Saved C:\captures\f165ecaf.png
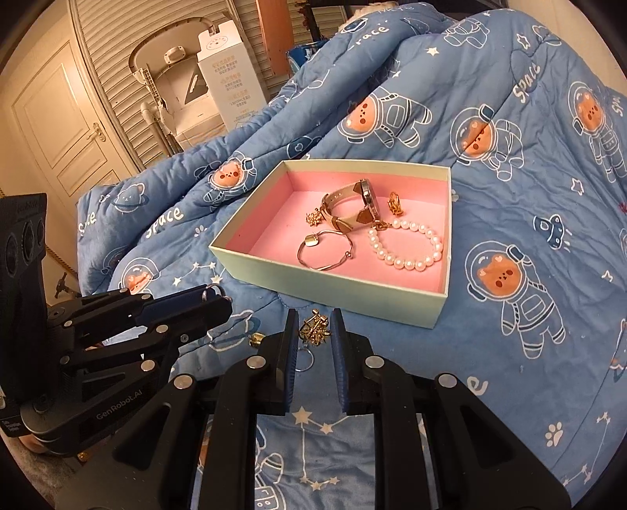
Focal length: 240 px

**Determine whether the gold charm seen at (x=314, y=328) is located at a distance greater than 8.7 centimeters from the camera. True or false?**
true

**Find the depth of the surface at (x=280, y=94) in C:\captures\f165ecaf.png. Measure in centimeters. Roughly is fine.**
~36 centimeters

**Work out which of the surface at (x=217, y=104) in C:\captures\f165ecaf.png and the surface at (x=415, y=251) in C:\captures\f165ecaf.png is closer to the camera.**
the surface at (x=415, y=251) in C:\captures\f165ecaf.png

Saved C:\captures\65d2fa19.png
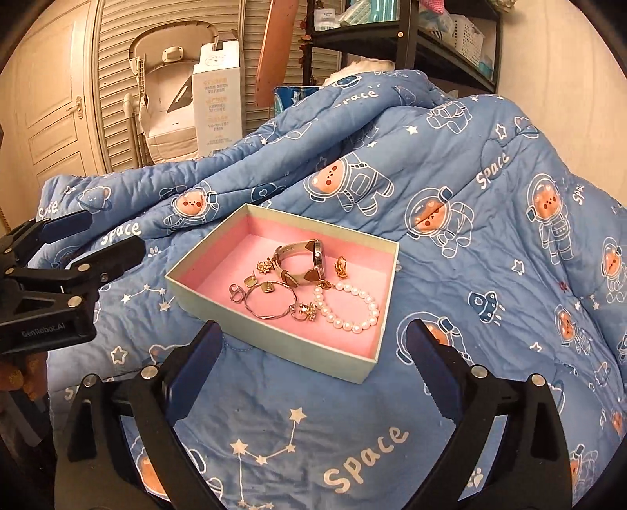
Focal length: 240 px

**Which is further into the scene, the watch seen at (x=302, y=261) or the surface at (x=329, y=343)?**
the watch seen at (x=302, y=261)

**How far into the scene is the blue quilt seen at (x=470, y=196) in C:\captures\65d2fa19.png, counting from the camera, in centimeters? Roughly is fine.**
~27 centimeters

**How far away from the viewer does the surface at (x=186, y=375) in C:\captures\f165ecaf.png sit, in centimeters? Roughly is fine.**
~7 centimeters

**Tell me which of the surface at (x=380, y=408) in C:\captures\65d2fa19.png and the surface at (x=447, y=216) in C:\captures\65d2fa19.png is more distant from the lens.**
the surface at (x=447, y=216) in C:\captures\65d2fa19.png

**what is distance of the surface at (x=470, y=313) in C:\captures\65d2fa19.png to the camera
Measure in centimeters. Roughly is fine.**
~24 centimeters

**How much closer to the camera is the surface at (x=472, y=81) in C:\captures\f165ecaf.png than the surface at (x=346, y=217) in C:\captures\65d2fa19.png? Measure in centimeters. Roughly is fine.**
15 centimeters

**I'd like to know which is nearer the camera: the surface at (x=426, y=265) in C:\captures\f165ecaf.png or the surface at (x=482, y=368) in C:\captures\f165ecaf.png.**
the surface at (x=482, y=368) in C:\captures\f165ecaf.png

